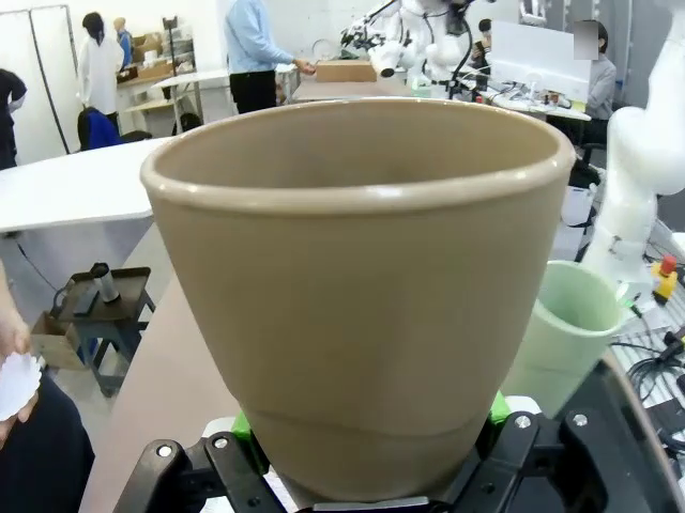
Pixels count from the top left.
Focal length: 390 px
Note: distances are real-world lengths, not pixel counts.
Input: For the log: distance between the point at 571,124 and the point at 89,26?
Output: Somewhere around 4.01 m.
Input: How far do you reckon the point at 84,249 is from the point at 46,181?
Output: approx 1.51 m
Input: Give the range difference of the point at 571,124 relative to the point at 46,181.
Output: My estimate is 1.03 m.
Input: Estimate how far the point at 142,81 lies from the point at 541,339 in the physical scene.
Output: It's about 4.16 m.
Input: How far does the point at 84,249 lie from the point of view of this shot?
Output: It's roughly 2.28 m from the lens.
Input: How far away from the viewer does the point at 89,26 sit?
Output: That's 2.55 m.
Input: What's the camera's distance to the point at 541,339?
Output: It's about 0.25 m away.
Input: Tell me how far into the scene the point at 499,64 sits, measured from the camera.
Output: Roughly 1.89 m.
